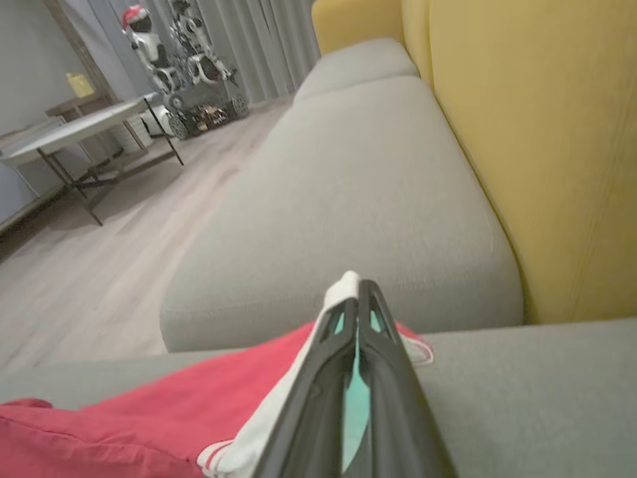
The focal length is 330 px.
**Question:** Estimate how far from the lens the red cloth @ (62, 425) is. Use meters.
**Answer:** 0.20

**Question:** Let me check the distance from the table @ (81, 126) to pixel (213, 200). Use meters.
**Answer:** 0.81

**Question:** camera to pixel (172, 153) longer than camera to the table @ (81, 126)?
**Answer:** yes

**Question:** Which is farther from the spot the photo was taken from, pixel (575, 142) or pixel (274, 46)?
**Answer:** pixel (274, 46)

